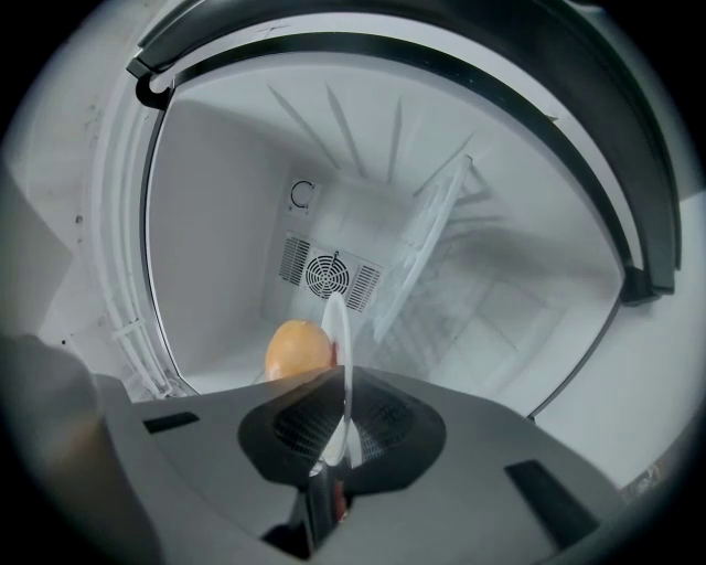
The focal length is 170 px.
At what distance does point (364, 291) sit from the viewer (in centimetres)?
29.8

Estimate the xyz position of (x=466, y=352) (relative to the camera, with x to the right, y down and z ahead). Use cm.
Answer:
(18.2, 10.7, 21.6)

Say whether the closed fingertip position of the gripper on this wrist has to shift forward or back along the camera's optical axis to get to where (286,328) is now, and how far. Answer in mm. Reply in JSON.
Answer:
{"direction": "forward", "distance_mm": 36}

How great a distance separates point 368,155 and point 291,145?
0.334ft

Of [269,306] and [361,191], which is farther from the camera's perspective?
[269,306]

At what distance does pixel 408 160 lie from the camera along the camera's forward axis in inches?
4.69

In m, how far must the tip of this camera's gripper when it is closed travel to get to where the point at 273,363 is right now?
0.067

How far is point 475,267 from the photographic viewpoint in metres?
0.244

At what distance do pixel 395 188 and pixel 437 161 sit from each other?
11.9 cm

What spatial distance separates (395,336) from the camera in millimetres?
317

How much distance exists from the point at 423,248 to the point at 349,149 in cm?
12.6

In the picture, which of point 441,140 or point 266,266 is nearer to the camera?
point 441,140

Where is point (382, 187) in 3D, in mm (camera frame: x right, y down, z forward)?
(50, -143, 224)

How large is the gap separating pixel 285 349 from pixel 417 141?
18.8 cm

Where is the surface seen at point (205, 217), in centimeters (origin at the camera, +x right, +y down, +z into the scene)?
(-16.8, -7.8, 15.4)

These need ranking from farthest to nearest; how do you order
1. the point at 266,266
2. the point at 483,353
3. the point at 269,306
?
the point at 269,306 > the point at 266,266 > the point at 483,353

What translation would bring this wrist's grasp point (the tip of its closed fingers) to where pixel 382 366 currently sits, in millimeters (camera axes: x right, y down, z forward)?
(83, 133, 239)

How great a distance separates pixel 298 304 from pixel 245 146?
0.280 m

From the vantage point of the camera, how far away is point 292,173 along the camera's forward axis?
0.813ft

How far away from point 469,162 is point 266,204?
27.2cm

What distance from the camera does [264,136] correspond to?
14.8 cm

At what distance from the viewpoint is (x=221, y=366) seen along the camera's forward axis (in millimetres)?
234

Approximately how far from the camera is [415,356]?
0.320 meters

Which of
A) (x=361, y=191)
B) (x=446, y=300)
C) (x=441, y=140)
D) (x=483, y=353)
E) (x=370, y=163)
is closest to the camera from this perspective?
(x=441, y=140)

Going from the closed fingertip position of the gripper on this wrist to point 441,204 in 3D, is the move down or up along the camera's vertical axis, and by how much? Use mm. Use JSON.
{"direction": "up", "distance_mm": 104}

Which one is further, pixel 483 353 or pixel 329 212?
pixel 329 212

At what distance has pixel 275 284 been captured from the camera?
32.9 cm
